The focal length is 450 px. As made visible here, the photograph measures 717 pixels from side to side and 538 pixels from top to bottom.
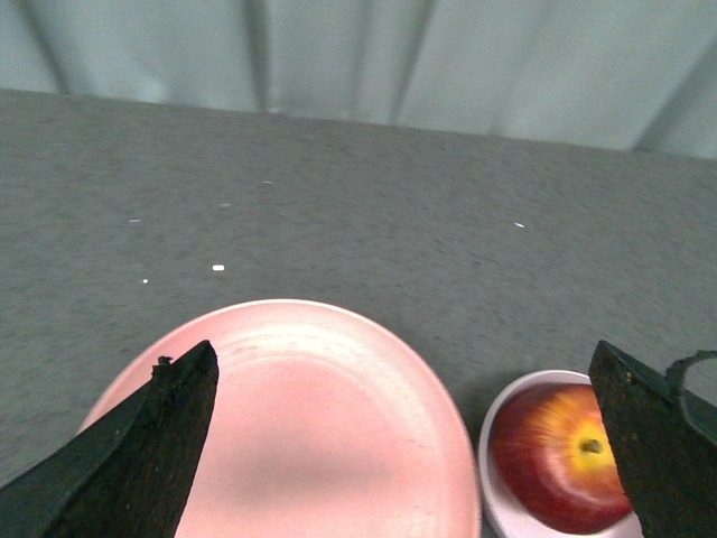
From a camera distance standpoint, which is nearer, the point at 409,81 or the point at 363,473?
the point at 363,473

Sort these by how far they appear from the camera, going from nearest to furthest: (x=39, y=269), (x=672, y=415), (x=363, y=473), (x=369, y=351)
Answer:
(x=672, y=415) < (x=363, y=473) < (x=369, y=351) < (x=39, y=269)

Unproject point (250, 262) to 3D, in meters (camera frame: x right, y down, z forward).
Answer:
(-0.084, -0.010, 0.351)

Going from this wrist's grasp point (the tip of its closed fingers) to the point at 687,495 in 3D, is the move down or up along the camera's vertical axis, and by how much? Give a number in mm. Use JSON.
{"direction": "down", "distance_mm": 19}

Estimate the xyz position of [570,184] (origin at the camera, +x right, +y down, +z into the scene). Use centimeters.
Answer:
(21.9, -9.4, 45.7)

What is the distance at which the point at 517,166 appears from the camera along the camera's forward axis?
1.508 ft

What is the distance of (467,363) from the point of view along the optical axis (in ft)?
1.080

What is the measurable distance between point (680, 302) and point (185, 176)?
0.451m

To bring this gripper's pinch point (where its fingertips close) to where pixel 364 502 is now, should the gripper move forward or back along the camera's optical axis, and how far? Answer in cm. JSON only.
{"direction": "forward", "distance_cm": 16.4}

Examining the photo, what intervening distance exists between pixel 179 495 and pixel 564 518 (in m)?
0.216

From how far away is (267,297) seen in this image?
0.336 m

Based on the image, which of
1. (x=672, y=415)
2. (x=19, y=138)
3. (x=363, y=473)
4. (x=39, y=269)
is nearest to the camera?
(x=672, y=415)

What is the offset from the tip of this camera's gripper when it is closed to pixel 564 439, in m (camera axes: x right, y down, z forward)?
(0.098, 0.068, 0.131)

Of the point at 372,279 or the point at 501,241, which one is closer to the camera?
the point at 372,279

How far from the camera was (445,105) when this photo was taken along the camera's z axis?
0.439 metres

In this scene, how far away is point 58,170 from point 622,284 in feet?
1.640

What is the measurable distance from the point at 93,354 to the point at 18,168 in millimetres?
198

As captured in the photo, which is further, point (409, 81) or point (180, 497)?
point (409, 81)

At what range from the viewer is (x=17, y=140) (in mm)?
393

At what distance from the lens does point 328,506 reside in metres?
0.262

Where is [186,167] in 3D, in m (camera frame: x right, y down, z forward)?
(-0.153, -0.097, 0.399)

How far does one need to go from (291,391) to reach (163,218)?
0.604 ft

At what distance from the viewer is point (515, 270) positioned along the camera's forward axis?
0.384 meters

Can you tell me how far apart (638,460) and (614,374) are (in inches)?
0.65

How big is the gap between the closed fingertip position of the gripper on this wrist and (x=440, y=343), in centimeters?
24.1

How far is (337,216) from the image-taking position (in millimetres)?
390

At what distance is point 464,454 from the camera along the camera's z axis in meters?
0.265
